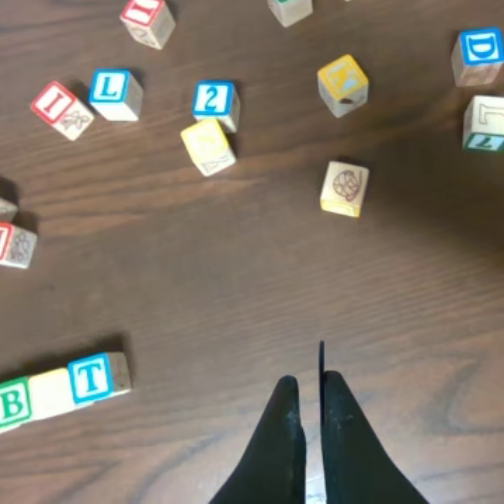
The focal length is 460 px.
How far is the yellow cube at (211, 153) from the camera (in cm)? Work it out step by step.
True size ≈ 4.0 cm
Opposite edges: (197, 124), (220, 170)
Apparent size = √((220 - 197)² + (170 - 124)²) = 51 px
Distance = focal length · true size / apparent size = 460 · 4.0 / 51 = 36.1 cm
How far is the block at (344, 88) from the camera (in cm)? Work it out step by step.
True size ≈ 3.9 cm
Opposite edges: (329, 63), (355, 107)
Apparent size = √((355 - 329)² + (107 - 63)²) = 51 px
Distance = focal length · true size / apparent size = 460 · 3.9 / 51 = 35.2 cm
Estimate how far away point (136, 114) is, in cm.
38.9
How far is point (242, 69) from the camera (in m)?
0.396
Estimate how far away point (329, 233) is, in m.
0.359
